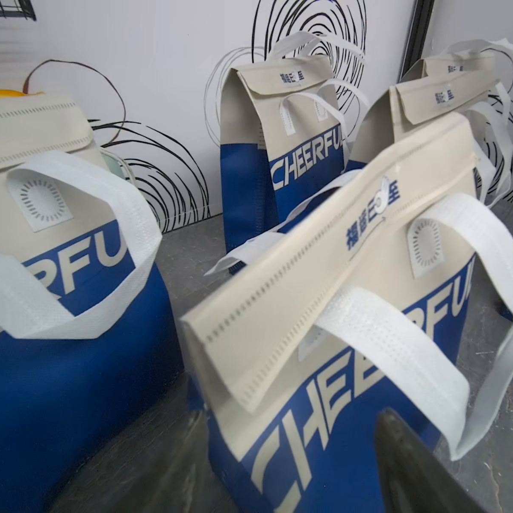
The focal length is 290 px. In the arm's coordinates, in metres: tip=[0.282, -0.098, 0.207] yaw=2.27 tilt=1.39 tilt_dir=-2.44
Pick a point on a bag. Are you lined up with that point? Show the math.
Bag: at (0, 410)
Where the gripper would land if lowered straight down: (288, 474)
Offset right in the image ≈ -0.172 m
Offset up in the image ≈ 0.040 m
Image right, in the arm's axes = (cos(yaw), sin(yaw)) = (cos(2.27), sin(2.27)) = (-0.644, 0.765)
Image up, in the arm's axes = (-sin(yaw), cos(yaw)) = (-0.765, -0.644)
Move = offset right * image right + offset up * image up = -0.172 * (-0.644, 0.765) + 0.040 * (-0.765, -0.644) = (0.080, -0.157) m
Target = tip + move = (0.282, -0.098) + (0.080, -0.157) = (0.362, -0.255) m
Length of the move = sqrt(0.080^2 + (-0.157)^2) = 0.176 m
Lined up (within 0.02 m)? 0.176 >= 0.02, so no
